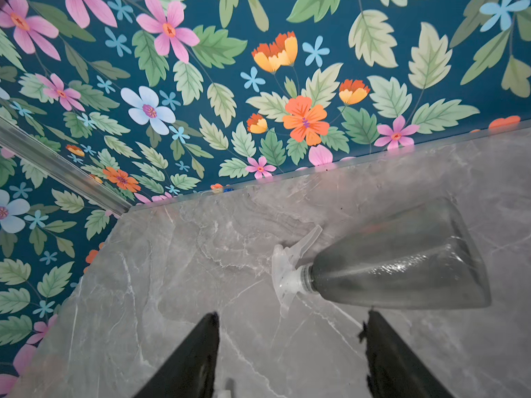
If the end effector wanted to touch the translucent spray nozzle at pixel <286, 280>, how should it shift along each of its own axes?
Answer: 0.1 cm to the right, 14.0 cm down, 15.8 cm forward
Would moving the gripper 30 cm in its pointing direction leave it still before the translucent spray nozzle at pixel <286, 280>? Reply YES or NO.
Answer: NO
